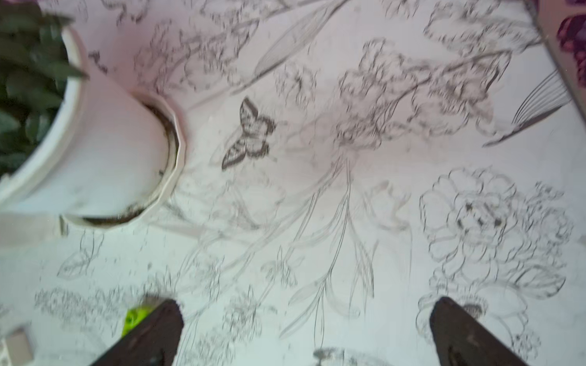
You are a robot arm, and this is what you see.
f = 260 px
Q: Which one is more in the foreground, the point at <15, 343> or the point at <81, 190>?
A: point at <81, 190>
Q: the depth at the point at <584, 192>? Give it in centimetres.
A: 24.9
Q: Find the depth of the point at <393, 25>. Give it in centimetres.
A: 32.0
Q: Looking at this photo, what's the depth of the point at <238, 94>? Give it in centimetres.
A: 33.3
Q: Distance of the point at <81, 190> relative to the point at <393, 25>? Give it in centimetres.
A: 37.6
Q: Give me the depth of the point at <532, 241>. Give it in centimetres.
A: 25.0
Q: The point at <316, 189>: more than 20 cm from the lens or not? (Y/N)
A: Y
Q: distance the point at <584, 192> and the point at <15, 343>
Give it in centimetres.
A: 60.3
